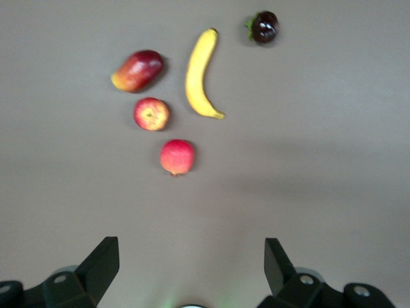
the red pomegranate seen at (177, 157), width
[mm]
Something like 78 millimetres.

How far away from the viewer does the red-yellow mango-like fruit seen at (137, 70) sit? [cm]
Roughly 51.9 centimetres from the viewpoint.

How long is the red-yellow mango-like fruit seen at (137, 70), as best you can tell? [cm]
It's about 11.3 centimetres long.

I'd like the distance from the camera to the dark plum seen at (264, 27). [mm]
About 496 millimetres.

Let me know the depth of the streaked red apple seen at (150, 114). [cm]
52.8 centimetres, roughly.

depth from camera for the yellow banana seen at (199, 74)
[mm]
That's 535 millimetres.

